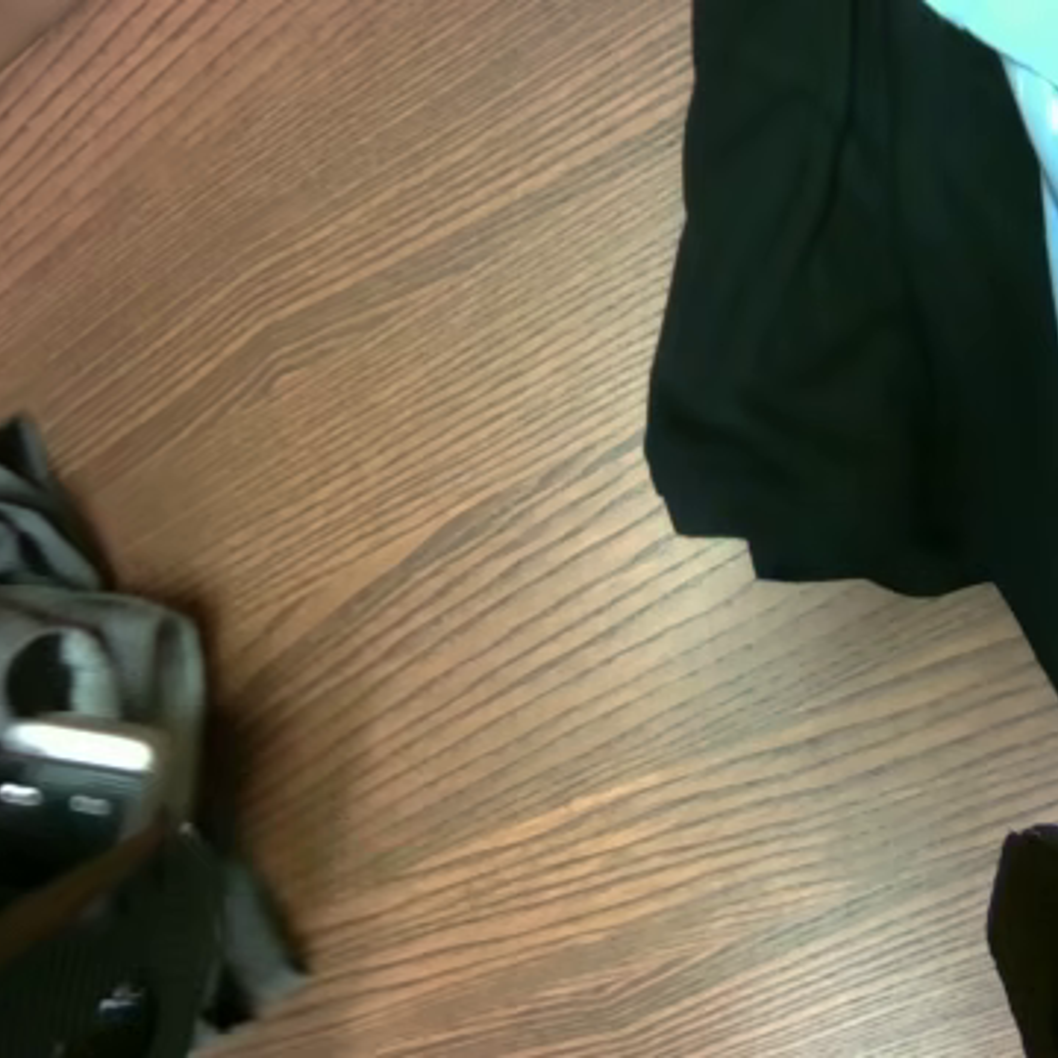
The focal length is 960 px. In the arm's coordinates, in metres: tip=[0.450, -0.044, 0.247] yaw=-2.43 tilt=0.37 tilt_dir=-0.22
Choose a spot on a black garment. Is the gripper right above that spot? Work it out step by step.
Black garment: pixel (856, 442)
Where the gripper would land: (765, 537)
Offset right in the image ≈ 0.028 m
Offset up in the image ≈ 0.033 m
Image right, in the arm's axes = (cos(yaw), sin(yaw)) = (cos(-2.43), sin(-2.43)) = (-0.757, -0.653)
Image up, in the arm's axes = (-sin(yaw), cos(yaw)) = (0.653, -0.757)
Move = offset right × image right + offset up × image up = 0.028 × (-0.757, -0.653) + 0.033 × (0.653, -0.757) = (0.000, -0.043) m
Goal = tip + move = (0.450, -0.044) + (0.000, -0.043) = (0.450, -0.087) m
Length of the move = √(0.000² + (-0.043)²) = 0.043 m
Lined up (within 0.02 m)? 0.043 ≥ 0.02, so no
